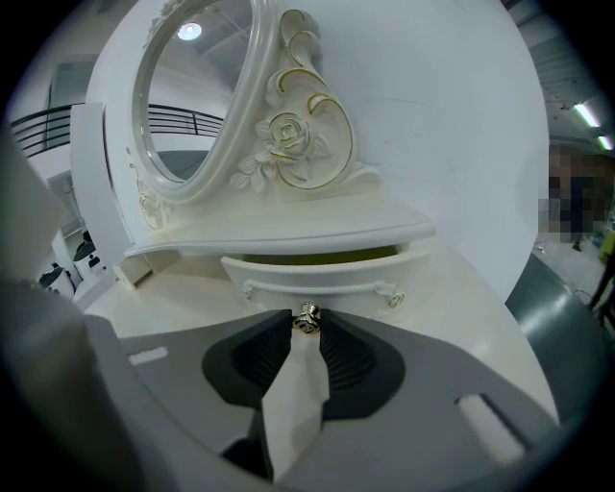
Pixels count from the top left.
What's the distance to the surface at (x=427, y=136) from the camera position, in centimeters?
It's about 15.0 cm away.

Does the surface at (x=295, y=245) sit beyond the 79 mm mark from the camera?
yes

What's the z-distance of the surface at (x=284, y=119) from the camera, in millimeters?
Depth: 165 mm.

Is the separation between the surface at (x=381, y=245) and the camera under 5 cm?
no

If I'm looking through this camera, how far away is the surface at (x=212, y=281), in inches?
Looks like 9.3 in.

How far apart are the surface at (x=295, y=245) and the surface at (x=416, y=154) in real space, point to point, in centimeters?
It comes to 22.5 cm.

